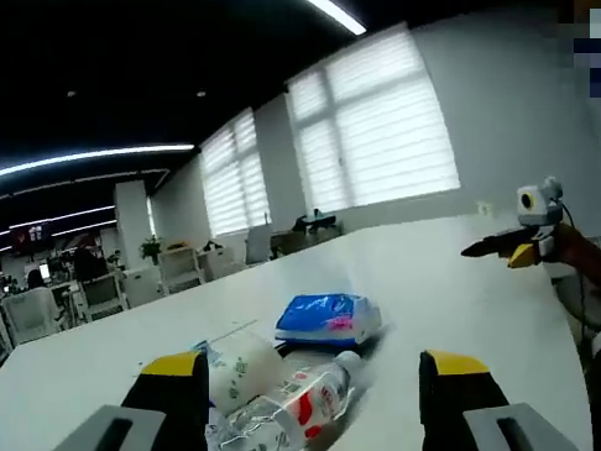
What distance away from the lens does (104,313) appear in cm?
197.8

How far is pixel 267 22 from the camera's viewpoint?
196.7 cm

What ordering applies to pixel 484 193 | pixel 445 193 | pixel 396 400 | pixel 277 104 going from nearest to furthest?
pixel 396 400 < pixel 484 193 < pixel 445 193 < pixel 277 104

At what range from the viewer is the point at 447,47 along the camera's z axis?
1.69 m

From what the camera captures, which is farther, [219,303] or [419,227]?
[419,227]

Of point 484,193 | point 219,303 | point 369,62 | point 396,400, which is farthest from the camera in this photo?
point 369,62

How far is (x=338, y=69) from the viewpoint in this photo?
2.51m

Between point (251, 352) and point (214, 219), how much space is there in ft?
14.62

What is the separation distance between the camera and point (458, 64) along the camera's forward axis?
1670 millimetres

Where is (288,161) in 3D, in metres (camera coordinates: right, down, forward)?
(-0.147, -0.770, 3.086)

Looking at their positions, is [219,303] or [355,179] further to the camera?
[355,179]

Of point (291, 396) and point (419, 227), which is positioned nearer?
point (291, 396)

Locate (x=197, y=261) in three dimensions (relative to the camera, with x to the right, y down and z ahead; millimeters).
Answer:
(-1206, 408, 2870)

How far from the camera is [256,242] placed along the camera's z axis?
3.01 metres

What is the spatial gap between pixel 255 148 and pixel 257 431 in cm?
363.2

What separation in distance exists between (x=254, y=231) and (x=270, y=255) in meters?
0.46

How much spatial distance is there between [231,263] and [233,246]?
82.9 centimetres

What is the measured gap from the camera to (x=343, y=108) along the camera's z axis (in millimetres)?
2559

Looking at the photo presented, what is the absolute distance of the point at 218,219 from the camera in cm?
435.6

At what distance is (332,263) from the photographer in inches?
38.57

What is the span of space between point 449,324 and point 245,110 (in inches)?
152.15

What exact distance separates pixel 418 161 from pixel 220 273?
2583 millimetres

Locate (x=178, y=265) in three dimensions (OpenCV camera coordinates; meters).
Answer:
(-1.410, 0.444, 2.771)
